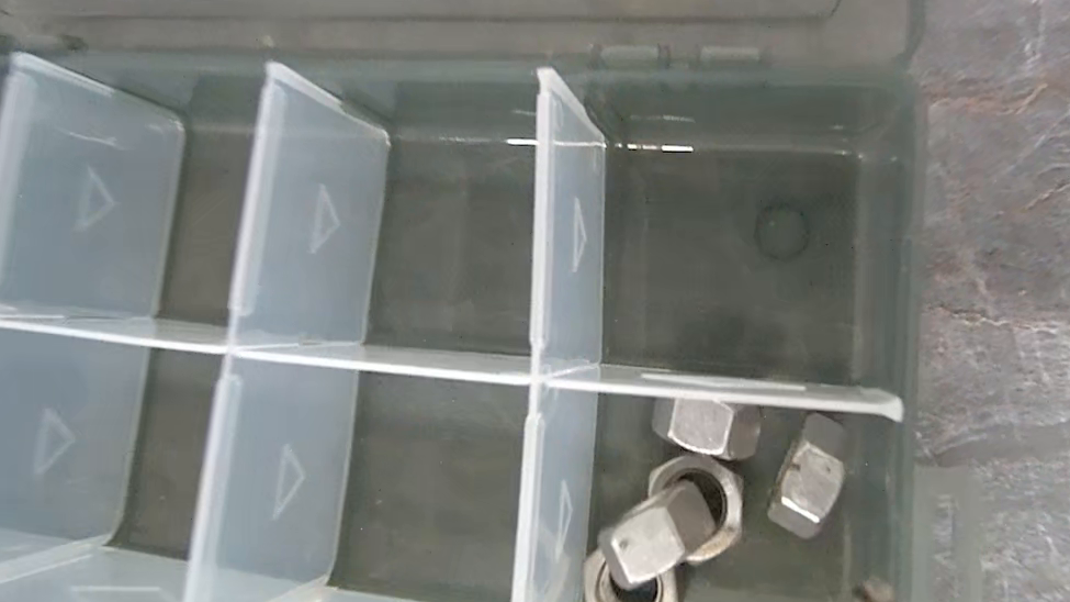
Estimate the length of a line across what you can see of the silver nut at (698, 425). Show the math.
True size ≈ 2.6 cm
Edge pixels: (652, 417), (759, 436)
Size in pixels = √((759 - 652)² + (436 - 417)²) = 109 px
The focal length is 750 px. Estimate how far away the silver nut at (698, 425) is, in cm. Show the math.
Distance from the camera = focal length · true size / size in pixels = 750 · 2.6 / 109 = 17.9 cm
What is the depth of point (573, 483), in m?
0.181
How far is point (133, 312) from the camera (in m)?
0.225
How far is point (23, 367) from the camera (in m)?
0.192
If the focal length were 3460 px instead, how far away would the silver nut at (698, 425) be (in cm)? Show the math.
Distance from the camera = focal length · true size / size in pixels = 3460 · 2.6 / 109 = 82.5 cm
